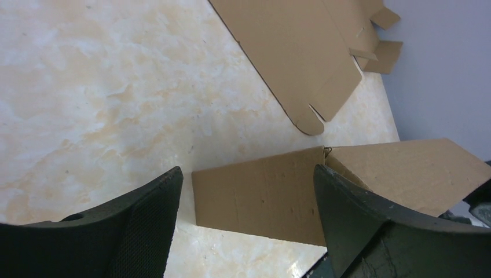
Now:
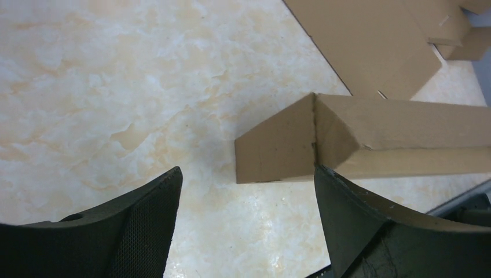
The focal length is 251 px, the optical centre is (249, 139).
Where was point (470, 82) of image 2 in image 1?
[380, 92]
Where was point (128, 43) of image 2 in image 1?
out of view
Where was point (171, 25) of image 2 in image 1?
[31, 13]
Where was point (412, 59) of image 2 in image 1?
[337, 71]
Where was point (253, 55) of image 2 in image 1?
[168, 65]
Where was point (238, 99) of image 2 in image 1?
[149, 126]
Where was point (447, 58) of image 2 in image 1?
[363, 70]
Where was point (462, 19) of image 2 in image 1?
[373, 32]
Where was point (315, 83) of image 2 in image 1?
[246, 98]
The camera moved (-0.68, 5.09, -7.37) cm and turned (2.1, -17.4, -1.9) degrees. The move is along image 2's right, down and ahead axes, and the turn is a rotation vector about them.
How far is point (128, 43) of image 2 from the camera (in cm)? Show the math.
Same point in image 1: out of view, so can't triangulate
Depth ≈ 31.8 cm
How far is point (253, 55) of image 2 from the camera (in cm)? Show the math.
Same point in image 1: (168, 65)
Lens distortion: small
With the camera's turn undone = (168, 65) rotated by (-2.1, 17.4, 1.9) degrees = (249, 77)
Shift in y = 77 - 55 = 22 px
Pixels from centre = 77 - 139 = -62 px
Depth = (focal length * move down - pixels from centre * move ahead) / shift = (251 * 5.09 - (-62) * (-7.37)) / 22 = (1277.59 - 456.94) / 22 = 820.65 / 22 = 37.3 cm
